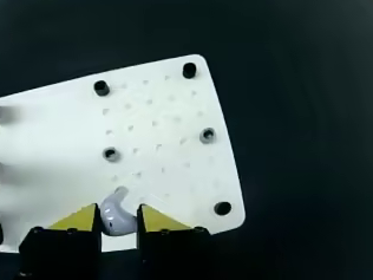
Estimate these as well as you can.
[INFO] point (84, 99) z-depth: 20.8 cm
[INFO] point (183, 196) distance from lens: 19.9 cm
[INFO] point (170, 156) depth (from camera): 20.5 cm
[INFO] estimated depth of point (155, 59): 23.1 cm
